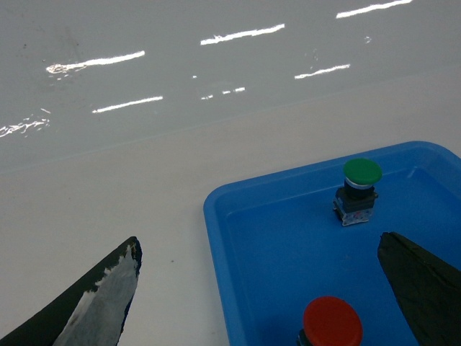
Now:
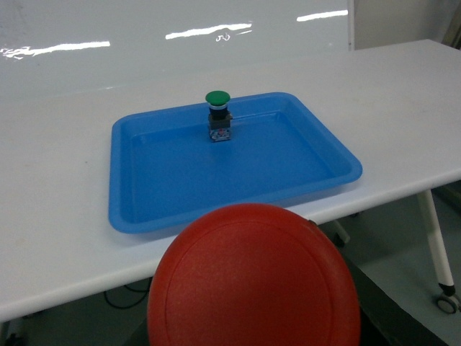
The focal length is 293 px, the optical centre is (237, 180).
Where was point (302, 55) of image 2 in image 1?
[408, 73]
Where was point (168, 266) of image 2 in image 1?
on the gripper
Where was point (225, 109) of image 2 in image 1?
[372, 187]
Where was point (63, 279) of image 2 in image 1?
out of view
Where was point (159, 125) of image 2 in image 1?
[261, 198]
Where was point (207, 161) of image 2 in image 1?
[347, 264]
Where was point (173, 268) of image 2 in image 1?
on the gripper
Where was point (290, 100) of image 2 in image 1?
[439, 153]
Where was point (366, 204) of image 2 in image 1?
out of view
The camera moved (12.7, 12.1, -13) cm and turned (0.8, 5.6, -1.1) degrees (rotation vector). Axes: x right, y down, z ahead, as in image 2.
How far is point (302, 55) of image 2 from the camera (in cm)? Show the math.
Match in image 1: (408, 73)
Lens distortion: small
Without the rotation = (408, 73) rotated by (-0.8, -5.6, 1.1) degrees = (373, 86)
Disparity in x = 373 - 302 = 71 px
Pixels from centre = 373 - 237 = 136 px
Depth = (focal length · move right - pixels from centre · move ahead) / disparity = (293 · 12.7 - 136 · (-13)) / 71 = (3721.1 - (-1768)) / 71 = 5489.1 / 71 = 77.3 cm
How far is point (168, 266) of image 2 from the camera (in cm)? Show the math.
Match in image 1: it moves with the camera, so can't triangulate
Depth by eye ≈ 6.5 cm
